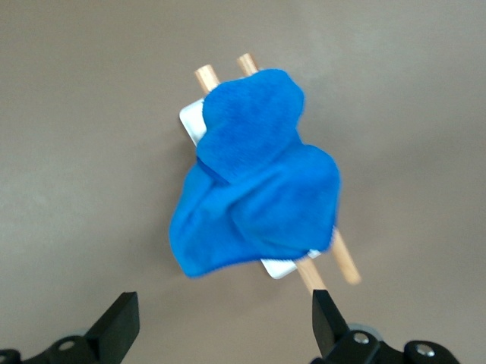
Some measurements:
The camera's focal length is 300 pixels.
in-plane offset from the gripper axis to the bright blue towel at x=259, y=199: right 2.1 centimeters, up 4.6 centimeters
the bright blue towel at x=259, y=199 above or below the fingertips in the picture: above
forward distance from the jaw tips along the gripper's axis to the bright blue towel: 6.9 centimeters
